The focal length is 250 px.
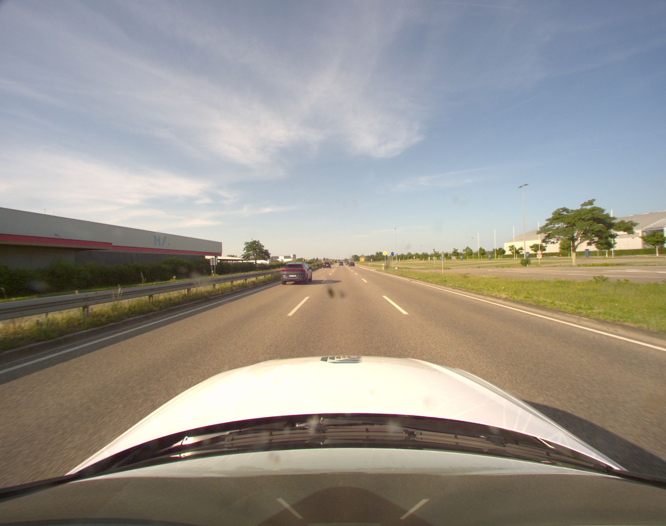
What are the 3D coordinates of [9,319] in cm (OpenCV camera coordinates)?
(-616, 108, 468)

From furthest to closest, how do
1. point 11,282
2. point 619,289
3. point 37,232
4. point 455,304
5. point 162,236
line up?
point 162,236 > point 37,232 > point 11,282 > point 619,289 > point 455,304

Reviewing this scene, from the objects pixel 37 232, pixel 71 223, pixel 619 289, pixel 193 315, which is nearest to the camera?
pixel 193 315

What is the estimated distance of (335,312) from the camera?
7545mm

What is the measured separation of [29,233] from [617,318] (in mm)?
51228

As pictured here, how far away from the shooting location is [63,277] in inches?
1000

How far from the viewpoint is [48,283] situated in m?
24.2

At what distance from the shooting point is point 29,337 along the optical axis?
4.58m

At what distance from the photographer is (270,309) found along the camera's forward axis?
27.3 ft

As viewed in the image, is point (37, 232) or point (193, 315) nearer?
point (193, 315)

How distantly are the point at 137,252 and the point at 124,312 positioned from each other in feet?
169

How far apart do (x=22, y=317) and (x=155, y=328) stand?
83.1 inches

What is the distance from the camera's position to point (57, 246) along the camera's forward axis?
30.1 metres

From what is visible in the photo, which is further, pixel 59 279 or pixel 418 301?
pixel 59 279

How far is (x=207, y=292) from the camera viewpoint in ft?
35.2

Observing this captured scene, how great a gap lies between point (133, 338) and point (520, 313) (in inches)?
379

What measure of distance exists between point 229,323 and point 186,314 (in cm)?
223

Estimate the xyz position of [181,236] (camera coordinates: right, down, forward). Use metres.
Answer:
(-37.47, -5.81, 59.74)

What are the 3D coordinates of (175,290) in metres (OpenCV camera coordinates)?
(-5.89, 1.03, 9.02)

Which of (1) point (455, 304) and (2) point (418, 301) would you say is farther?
(2) point (418, 301)

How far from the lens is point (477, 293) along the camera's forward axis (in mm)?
10952

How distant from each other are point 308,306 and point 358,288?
5925 millimetres

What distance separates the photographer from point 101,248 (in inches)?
1401
